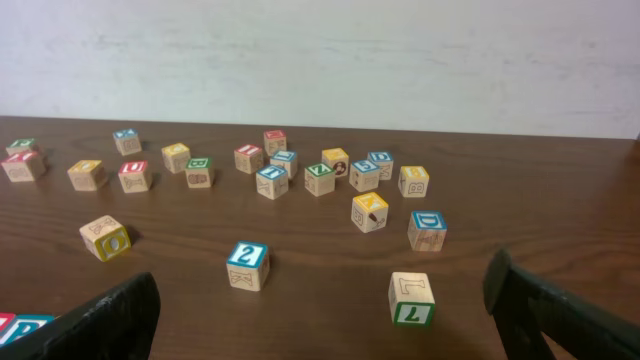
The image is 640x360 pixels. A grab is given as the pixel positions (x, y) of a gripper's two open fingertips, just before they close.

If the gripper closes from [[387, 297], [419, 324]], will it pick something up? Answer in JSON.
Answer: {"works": false, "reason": "too_narrow"}

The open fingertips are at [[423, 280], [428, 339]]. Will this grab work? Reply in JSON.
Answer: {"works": true}

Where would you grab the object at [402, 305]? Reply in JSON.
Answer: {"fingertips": [[377, 305], [438, 306]]}

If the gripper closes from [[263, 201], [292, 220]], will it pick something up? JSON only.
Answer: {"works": false, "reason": "misses"}

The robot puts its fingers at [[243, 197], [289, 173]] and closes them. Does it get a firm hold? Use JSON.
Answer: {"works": false, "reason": "blocked"}

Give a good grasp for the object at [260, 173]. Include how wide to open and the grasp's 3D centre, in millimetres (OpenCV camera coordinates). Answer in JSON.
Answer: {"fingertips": [[255, 180], [292, 195]], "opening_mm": 63, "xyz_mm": [-57, 12, 425]}

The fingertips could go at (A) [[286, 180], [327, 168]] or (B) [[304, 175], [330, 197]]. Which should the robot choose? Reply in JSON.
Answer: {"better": "B", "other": "misses"}

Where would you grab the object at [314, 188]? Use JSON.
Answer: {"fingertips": [[302, 173], [340, 197]]}

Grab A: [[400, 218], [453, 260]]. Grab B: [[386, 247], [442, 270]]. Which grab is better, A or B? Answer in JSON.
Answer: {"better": "A", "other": "misses"}

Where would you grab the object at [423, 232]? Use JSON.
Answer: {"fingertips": [[399, 235], [448, 238]]}

